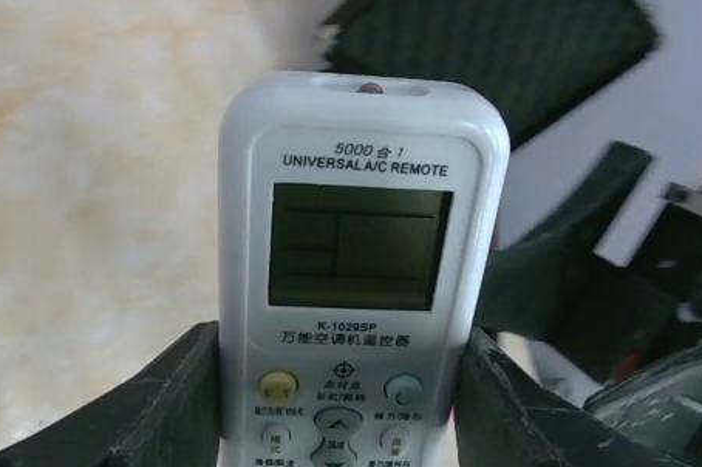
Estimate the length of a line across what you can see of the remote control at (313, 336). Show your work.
Physical size ~ 4.7 cm
Edge pixels: (220, 336), (467, 336)
Apparent size = 467 - 220 = 247 px
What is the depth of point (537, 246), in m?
0.283
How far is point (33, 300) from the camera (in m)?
0.373
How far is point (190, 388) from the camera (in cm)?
11.1
